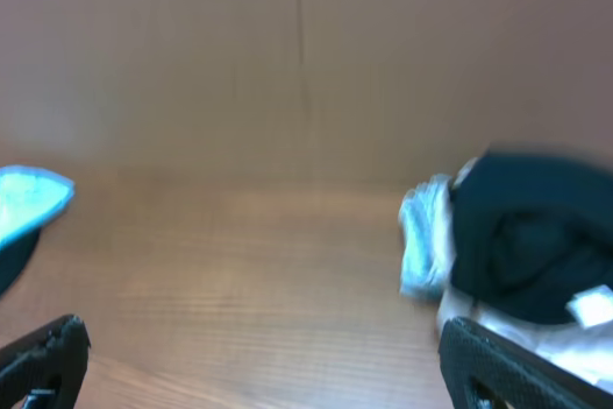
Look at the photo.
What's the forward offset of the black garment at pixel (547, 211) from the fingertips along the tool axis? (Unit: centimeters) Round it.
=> In the gripper's forward direction, the gap from the tips to the black garment at pixel (547, 211) measures 26 cm.
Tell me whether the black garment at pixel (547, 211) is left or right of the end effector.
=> To reach the black garment at pixel (547, 211), the hand has to go right.
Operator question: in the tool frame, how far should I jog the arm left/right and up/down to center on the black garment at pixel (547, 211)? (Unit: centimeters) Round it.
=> The in-plane displacement from the gripper axis to the black garment at pixel (547, 211) amounts to 28 cm to the right and 10 cm down.
